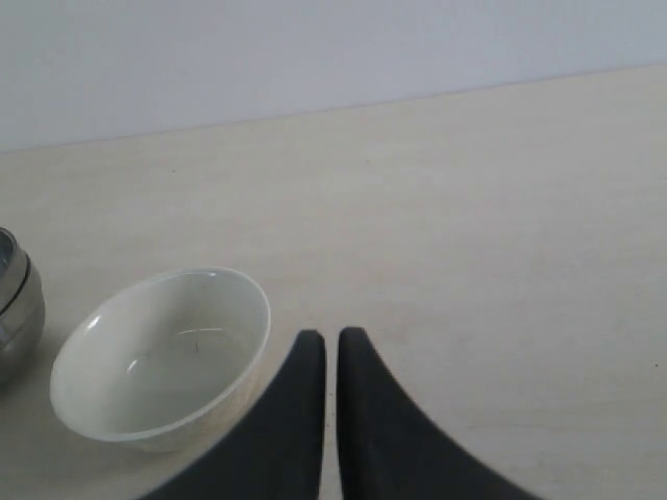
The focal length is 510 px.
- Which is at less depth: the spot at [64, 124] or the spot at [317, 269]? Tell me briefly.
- It's the spot at [317, 269].
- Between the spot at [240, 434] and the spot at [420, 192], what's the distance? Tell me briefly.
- roughly 416 millimeters
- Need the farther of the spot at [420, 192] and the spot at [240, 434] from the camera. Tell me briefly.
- My answer is the spot at [420, 192].
